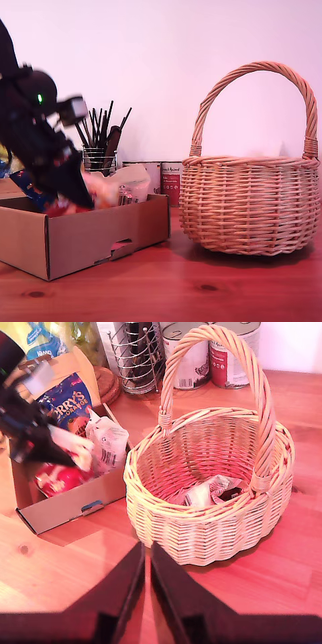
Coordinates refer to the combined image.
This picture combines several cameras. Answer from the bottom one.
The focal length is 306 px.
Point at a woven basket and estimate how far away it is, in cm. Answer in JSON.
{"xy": [206, 533], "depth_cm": 34.0}
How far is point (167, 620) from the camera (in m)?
0.09
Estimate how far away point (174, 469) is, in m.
0.47
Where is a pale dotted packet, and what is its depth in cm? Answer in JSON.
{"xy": [75, 446], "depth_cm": 45.7}
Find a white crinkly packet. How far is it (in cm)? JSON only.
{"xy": [109, 441], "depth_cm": 49.1}
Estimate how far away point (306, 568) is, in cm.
38.0
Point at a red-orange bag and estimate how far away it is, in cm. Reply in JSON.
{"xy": [60, 478], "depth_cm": 49.7}
